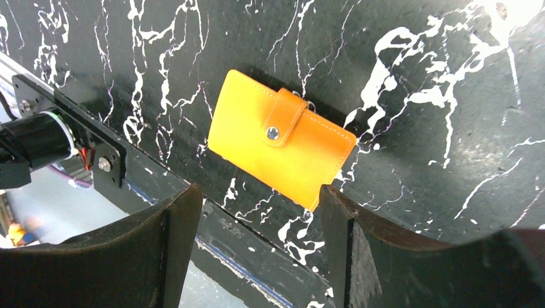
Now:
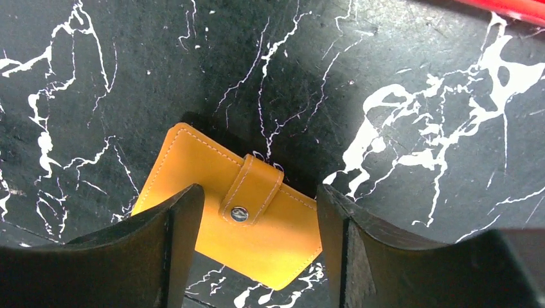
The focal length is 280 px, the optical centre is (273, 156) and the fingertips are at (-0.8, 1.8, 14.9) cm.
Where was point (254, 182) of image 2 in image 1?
[283, 108]
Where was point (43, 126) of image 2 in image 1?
[165, 76]
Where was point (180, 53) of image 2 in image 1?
[245, 17]
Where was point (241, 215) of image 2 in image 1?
[274, 134]
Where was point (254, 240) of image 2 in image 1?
[287, 157]
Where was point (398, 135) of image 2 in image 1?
[407, 74]
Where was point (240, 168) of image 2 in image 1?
[273, 99]
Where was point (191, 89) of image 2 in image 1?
[252, 43]
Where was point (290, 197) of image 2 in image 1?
[314, 120]
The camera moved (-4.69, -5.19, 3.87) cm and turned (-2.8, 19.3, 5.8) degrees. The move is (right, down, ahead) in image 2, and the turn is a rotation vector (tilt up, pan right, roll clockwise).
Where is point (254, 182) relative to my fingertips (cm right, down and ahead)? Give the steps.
Match in image 1: (283, 108)
Lens distortion: small
Corrected for the turn = (283, 108) rotated by (2.8, -19.3, -5.8) degrees = (180, 95)
Disparity in y = 95 - 182 = -87 px
Pixels from centre = 95 - 156 = -61 px
Depth = (focal length · move down - pixels from centre · move ahead) / disparity = (280 · (-5.19) - (-61) · 3.87) / (-87) = (-1453.2 - (-236.07)) / (-87) = -1217.13 / (-87) = 14.0 cm
Right of the camera = (x - centre x) · depth / focal length = (254 - 273) · 14.0 / 280 = -0.9 cm
Down from the camera = (y - centre y) · depth / focal length = (182 - 156) · 14.0 / 280 = 1.3 cm
Offset = (right, down, depth) - fingertips = (-0.9, 1.3, 14.0) - (-0.8, 1.8, 14.9) = (-0.1, -0.5, -0.9) cm
Between the fingers? maybe
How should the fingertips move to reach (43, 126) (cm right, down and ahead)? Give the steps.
Match in image 1: (165, 76)
Lens distortion: small
Corrected for the turn = (165, 76) rotated by (2.8, -19.3, -5.8) degrees = (20, 60)
Disparity in y = 60 - 126 = -66 px
Pixels from centre = 60 - 156 = -96 px
Depth = (focal length · move down - pixels from centre · move ahead) / disparity = (280 · (-5.19) - (-96) · 3.87) / (-66) = (-1453.2 - (-371.52)) / (-66) = -1081.68 / (-66) = 16.4 cm
Right of the camera ≈ -13.7 cm
Down from the camera ≈ -1.8 cm
Offset = (right, down, depth) - fingertips = (-13.7, -1.8, 16.4) - (-0.8, 1.8, 14.9) = (-12.9, -3.6, 1.5) cm
Between the fingers? no
